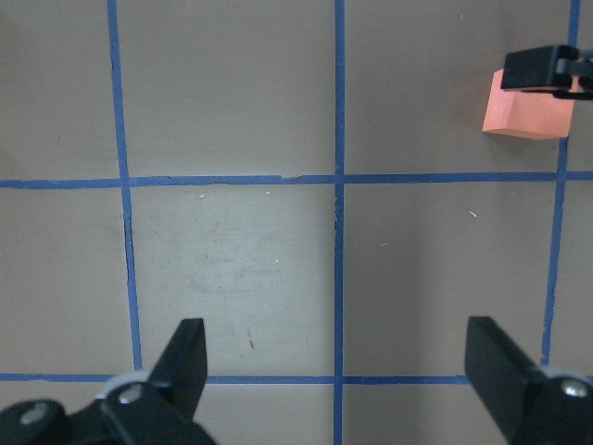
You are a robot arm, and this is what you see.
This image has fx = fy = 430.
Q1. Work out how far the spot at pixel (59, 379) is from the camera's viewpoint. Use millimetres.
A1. 528 millimetres

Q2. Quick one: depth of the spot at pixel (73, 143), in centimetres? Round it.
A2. 48 centimetres

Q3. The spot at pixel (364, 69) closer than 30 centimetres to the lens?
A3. nope

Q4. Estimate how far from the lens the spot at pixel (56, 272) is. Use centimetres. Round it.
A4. 51 centimetres

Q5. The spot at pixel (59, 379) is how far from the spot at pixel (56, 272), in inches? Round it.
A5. 5 inches

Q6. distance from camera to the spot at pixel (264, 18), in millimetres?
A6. 455 millimetres

